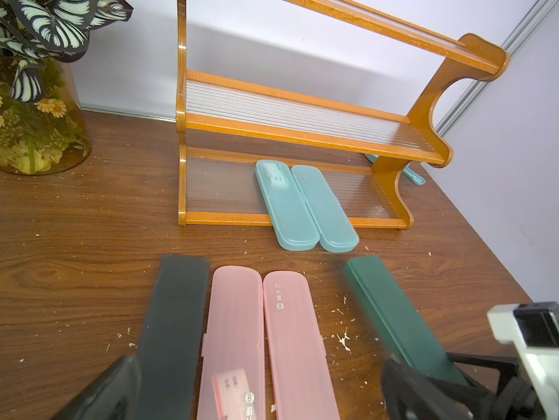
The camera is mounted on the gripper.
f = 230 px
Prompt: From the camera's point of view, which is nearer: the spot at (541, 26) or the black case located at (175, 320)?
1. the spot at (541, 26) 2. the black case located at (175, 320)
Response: 2

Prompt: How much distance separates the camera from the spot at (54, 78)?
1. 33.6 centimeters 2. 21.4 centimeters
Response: 1

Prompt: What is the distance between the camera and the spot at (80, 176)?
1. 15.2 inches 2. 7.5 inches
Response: 1

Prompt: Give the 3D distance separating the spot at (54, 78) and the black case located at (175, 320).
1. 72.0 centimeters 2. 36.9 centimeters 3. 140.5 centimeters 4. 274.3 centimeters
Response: 2

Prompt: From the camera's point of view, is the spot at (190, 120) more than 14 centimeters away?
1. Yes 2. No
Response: 1

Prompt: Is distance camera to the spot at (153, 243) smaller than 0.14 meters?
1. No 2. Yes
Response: 1

